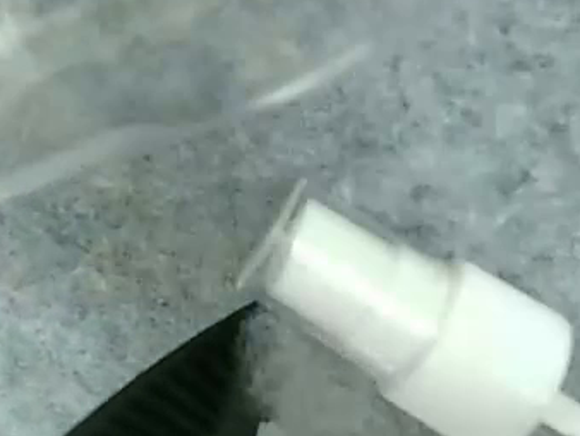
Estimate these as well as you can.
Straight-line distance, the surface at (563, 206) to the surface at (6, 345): 0.105 metres.
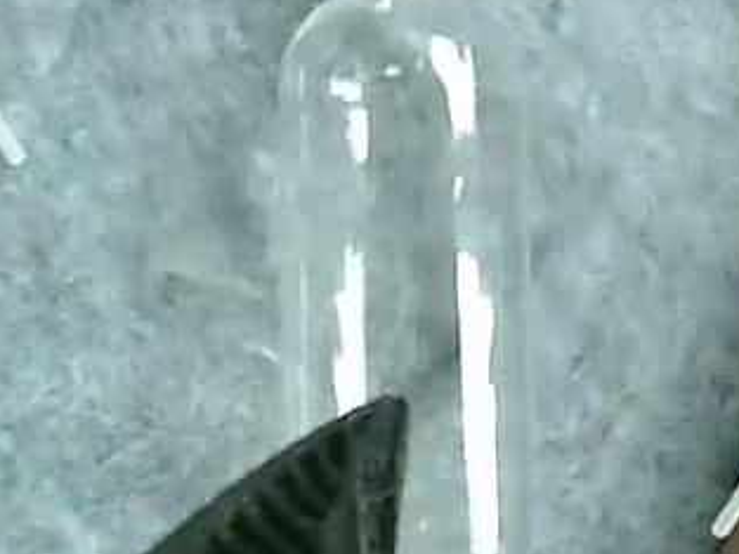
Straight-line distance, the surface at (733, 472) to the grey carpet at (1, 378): 0.145 metres.
